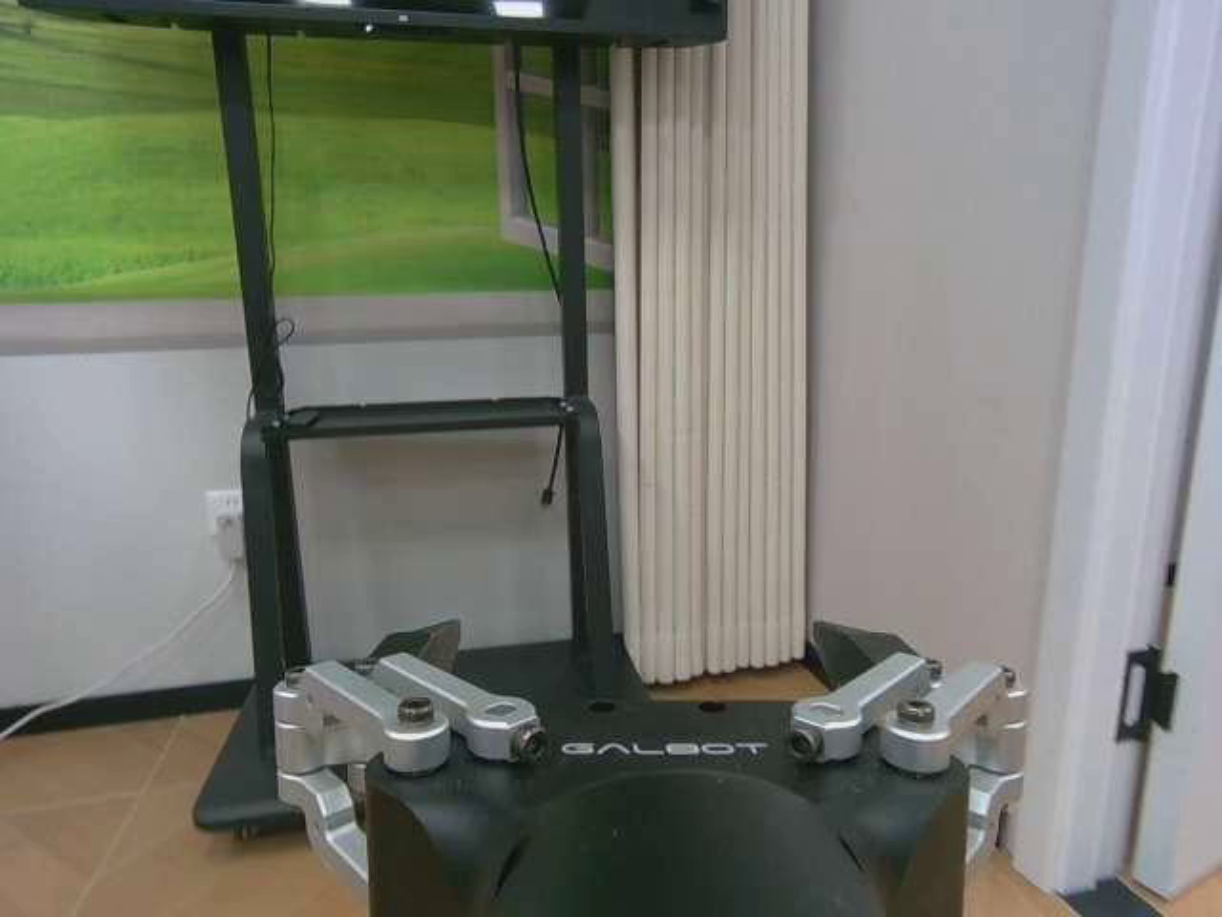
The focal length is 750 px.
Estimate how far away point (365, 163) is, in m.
1.30
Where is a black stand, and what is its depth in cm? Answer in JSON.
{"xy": [239, 801], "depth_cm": 105.4}
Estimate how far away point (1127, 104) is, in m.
0.78
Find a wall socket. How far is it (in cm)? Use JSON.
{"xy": [226, 533], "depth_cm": 135.8}
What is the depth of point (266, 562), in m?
1.15
